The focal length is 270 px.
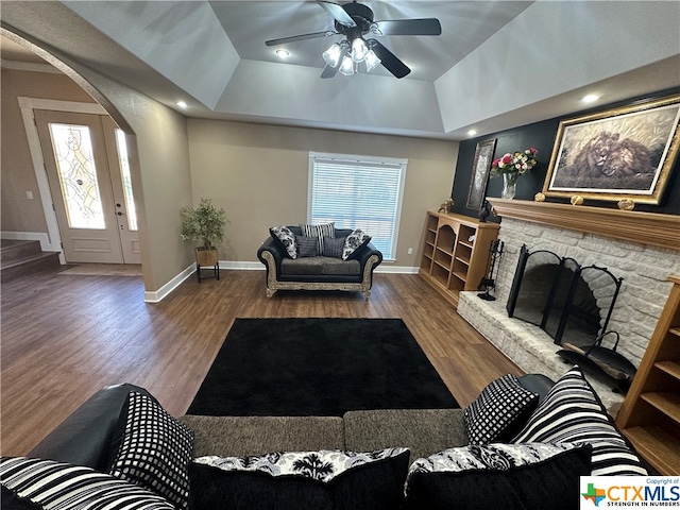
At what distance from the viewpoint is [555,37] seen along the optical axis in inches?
78.4

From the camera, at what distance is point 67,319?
2.84 m

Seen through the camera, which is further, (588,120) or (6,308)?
(6,308)

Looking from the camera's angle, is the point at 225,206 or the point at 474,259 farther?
the point at 225,206

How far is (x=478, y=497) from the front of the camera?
0.61 metres

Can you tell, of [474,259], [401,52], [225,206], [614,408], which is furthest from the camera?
[225,206]

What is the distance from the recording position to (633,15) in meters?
1.57

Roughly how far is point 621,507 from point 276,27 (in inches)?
143

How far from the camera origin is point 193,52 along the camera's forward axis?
2.56 meters

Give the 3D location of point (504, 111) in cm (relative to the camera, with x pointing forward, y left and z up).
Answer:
(281, -173, 152)

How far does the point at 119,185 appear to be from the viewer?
4.26 m

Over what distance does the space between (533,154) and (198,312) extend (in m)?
4.27

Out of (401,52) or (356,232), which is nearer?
(401,52)

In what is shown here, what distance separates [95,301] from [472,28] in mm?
4984

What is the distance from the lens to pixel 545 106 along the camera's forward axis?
2516 millimetres

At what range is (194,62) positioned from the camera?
2.66 meters

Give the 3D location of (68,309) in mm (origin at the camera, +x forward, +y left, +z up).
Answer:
(3029, 3085, -622)

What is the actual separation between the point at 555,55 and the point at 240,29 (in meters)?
2.77

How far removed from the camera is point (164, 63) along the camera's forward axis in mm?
2328

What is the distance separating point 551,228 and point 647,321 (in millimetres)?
1075

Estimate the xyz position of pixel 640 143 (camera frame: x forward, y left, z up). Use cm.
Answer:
(201, -227, 84)

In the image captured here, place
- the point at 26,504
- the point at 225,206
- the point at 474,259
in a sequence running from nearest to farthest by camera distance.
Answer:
the point at 26,504
the point at 474,259
the point at 225,206

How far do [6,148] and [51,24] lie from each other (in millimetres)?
3869
